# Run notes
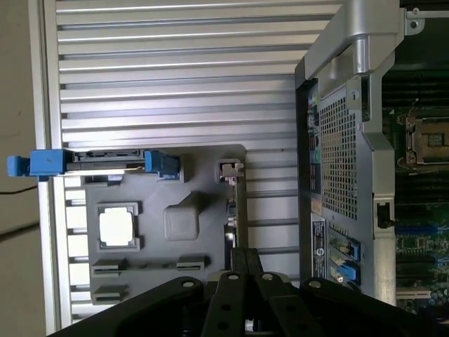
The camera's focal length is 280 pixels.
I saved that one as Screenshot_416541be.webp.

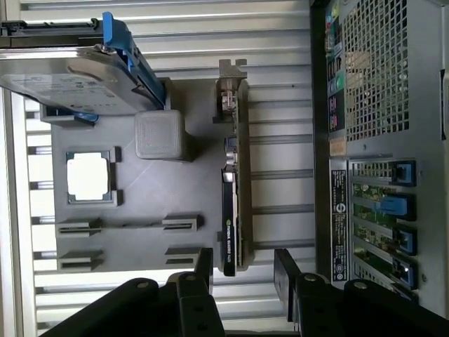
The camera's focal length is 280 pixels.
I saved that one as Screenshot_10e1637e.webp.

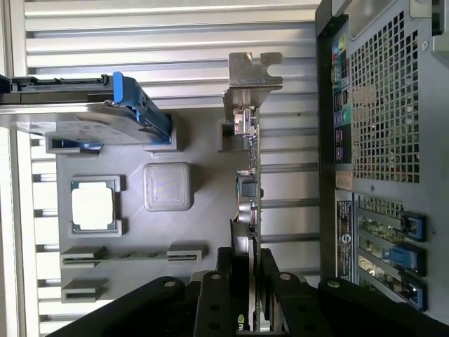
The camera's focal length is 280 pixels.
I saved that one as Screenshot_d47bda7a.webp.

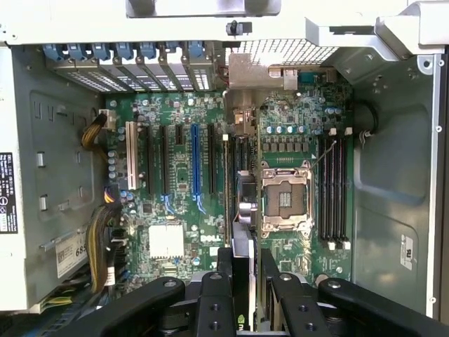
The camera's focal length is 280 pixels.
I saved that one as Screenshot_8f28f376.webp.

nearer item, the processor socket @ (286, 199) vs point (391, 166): point (391, 166)
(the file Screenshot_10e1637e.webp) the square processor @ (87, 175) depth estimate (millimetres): 287
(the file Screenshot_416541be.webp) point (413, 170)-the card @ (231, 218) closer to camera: card @ (231, 218)
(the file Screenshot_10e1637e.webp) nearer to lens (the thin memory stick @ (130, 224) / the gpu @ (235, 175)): gpu
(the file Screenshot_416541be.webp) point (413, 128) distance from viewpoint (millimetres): 354
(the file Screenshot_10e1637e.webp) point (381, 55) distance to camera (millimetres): 191
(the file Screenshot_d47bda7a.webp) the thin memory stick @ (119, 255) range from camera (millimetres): 301
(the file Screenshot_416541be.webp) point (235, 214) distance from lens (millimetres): 300
